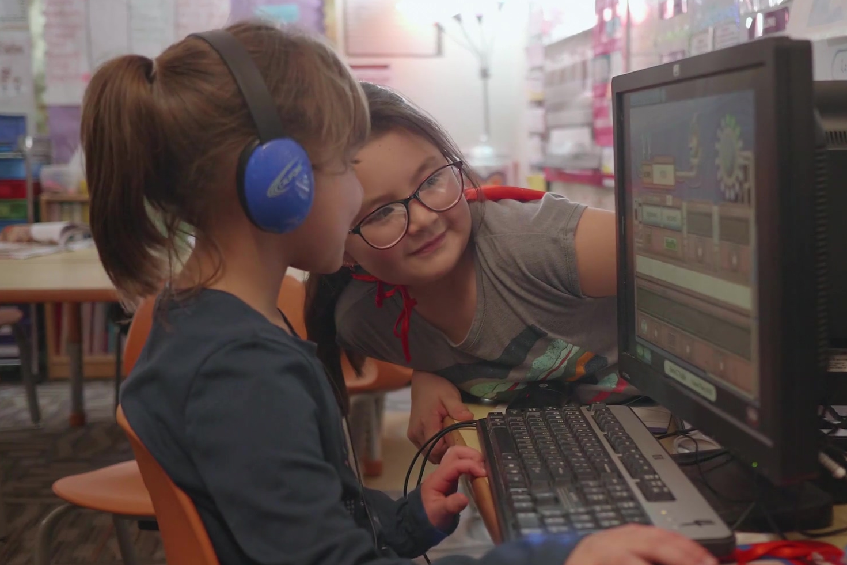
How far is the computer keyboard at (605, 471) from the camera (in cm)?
78.0
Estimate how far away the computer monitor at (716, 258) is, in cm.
69.8
